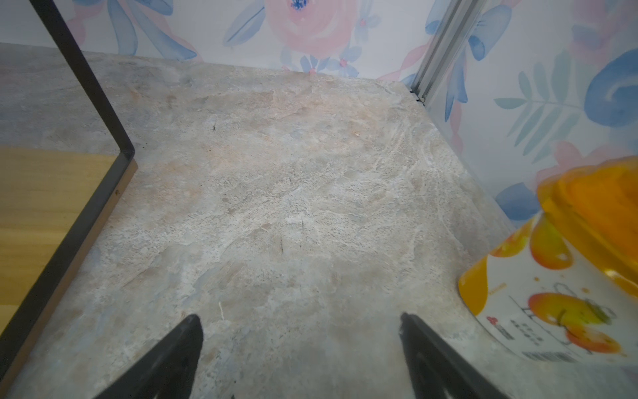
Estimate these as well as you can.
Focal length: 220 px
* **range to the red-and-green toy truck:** not in view
* **camera range to the spot at (322, 342):** 14.7 cm
* **range to the yellow-lidded cup:** 11.2 cm
